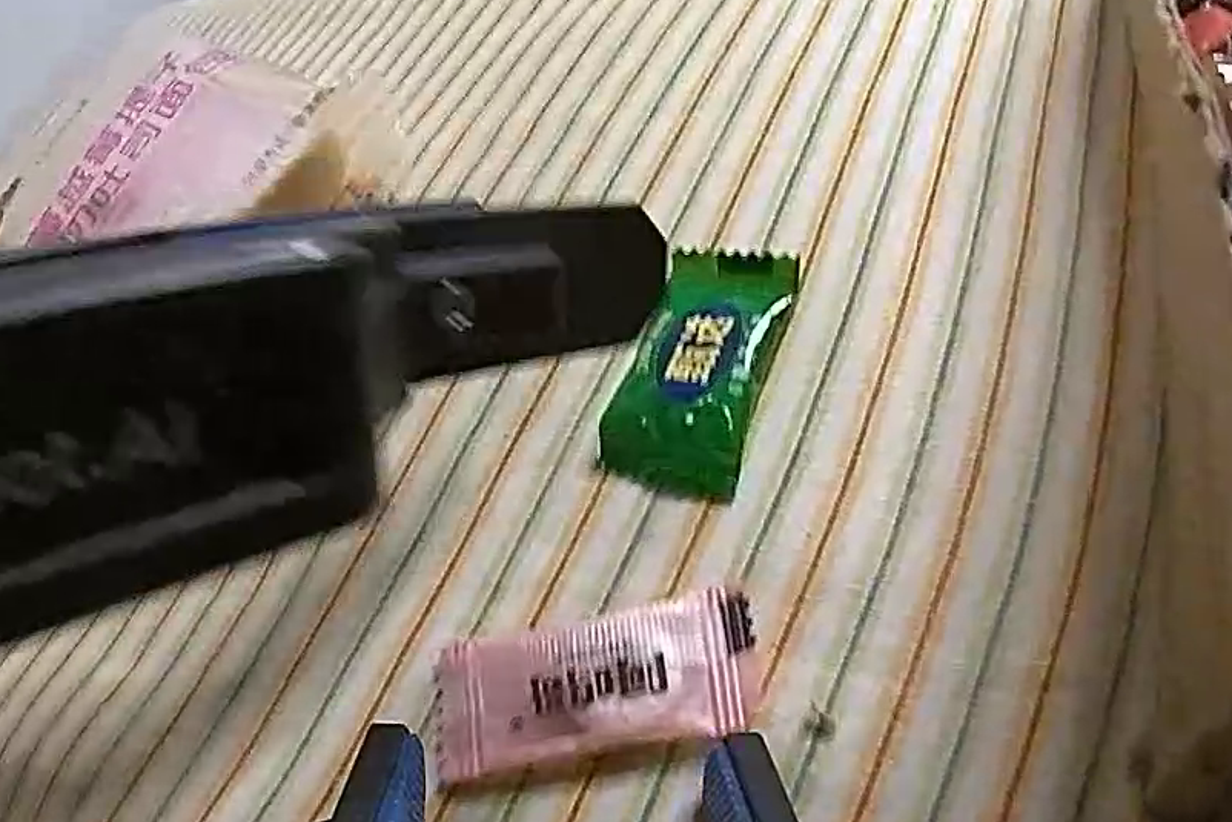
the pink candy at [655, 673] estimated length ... 4.6cm
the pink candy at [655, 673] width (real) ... 1.9cm
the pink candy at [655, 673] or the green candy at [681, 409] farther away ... the green candy
